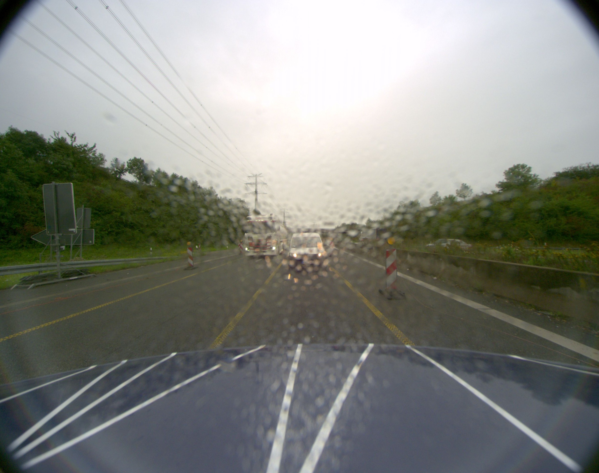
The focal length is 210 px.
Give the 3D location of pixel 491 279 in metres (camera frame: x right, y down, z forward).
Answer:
(4.79, 1.03, 5.28)

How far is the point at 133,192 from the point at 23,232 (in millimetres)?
14954

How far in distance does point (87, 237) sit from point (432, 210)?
69209 millimetres

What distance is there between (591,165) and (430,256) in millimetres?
85185

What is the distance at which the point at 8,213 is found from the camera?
1886 cm

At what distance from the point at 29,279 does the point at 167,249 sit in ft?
68.9

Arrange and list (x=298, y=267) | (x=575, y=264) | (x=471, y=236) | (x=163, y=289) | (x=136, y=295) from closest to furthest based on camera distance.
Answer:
(x=575, y=264) < (x=136, y=295) < (x=163, y=289) < (x=298, y=267) < (x=471, y=236)

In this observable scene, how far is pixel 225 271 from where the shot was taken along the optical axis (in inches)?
437

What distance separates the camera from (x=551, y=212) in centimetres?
3677

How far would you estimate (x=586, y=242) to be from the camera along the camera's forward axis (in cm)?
3296

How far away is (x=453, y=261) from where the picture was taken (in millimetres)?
6752

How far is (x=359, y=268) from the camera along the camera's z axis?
35.2ft

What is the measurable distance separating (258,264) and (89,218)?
1089 centimetres

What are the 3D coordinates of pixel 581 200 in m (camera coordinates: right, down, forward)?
(51.56, -7.07, 38.57)

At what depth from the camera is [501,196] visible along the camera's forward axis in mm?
48526

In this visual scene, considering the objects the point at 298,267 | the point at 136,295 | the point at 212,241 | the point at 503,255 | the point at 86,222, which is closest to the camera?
the point at 503,255

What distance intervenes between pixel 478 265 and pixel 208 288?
827cm

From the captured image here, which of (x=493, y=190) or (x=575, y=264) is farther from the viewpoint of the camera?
(x=493, y=190)

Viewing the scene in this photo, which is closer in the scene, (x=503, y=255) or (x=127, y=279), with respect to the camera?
(x=503, y=255)

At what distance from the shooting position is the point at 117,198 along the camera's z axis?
26283 mm

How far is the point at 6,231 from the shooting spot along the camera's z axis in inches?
747

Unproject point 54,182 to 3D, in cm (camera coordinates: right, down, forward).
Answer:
(-3068, -705, 2626)
